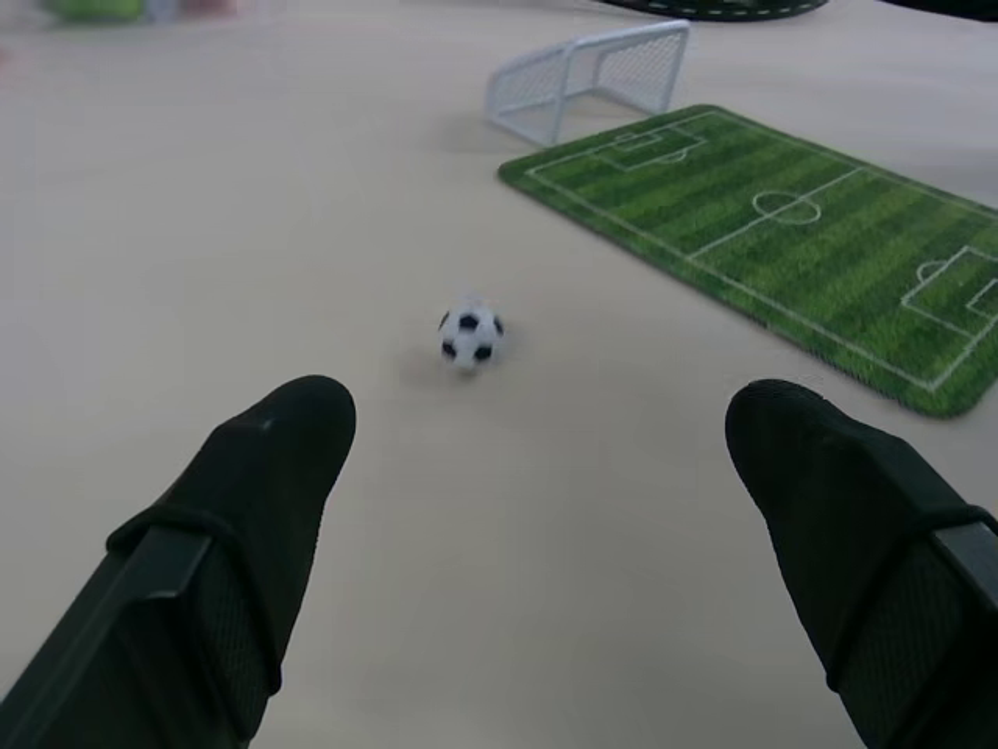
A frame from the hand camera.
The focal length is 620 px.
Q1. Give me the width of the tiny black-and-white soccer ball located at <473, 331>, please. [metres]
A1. 0.021m

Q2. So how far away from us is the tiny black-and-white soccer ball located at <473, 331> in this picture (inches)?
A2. 7.7in

